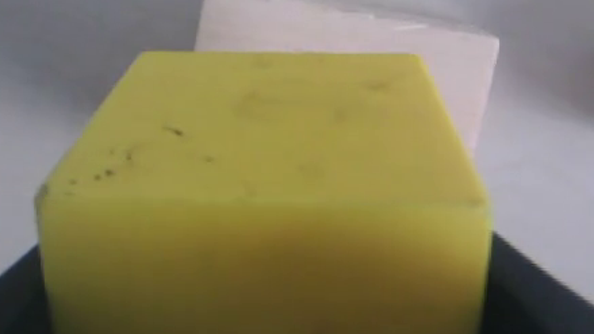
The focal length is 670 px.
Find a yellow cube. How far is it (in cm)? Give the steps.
Position in the image: (265, 222)
Endpoints: (41, 242), (489, 242)
Apparent size = 489 − 41 = 448 px
True size ≈ 5.5 cm
Depth = focal length × true size ÷ apparent size = 670 × 5.5 ÷ 448 = 8.2 cm
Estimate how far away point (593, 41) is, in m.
0.242
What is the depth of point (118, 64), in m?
0.285
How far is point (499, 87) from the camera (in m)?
0.251
